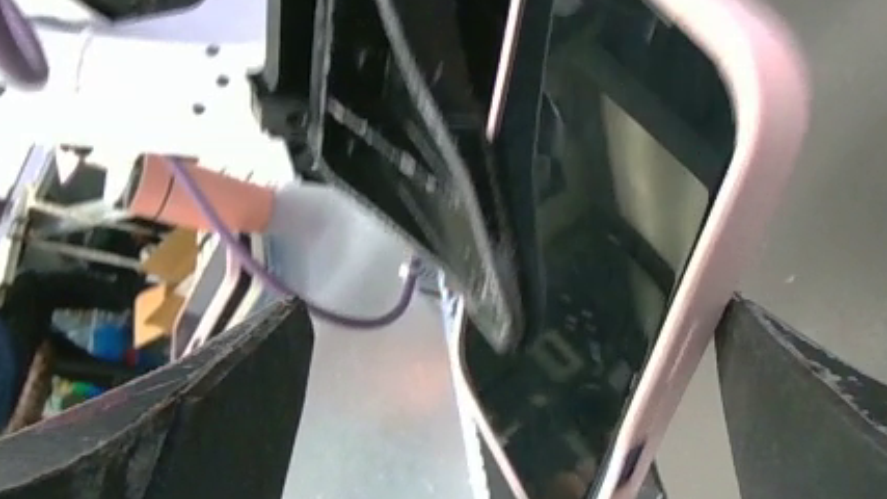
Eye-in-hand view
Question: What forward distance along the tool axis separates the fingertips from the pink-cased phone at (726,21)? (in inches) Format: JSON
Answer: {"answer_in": 0.5}

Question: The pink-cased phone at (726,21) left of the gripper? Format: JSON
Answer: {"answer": false}

